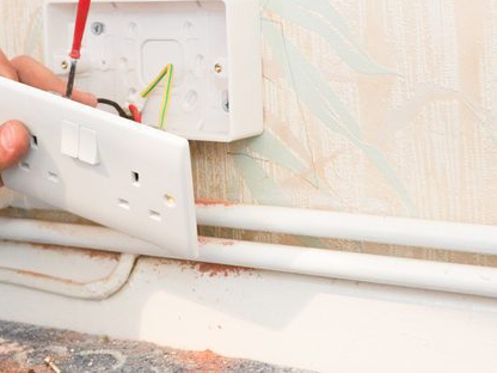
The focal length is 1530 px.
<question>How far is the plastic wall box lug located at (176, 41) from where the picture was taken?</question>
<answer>Along the camera's viewing axis, the plastic wall box lug located at (176, 41) is 102.4 centimeters out.</answer>
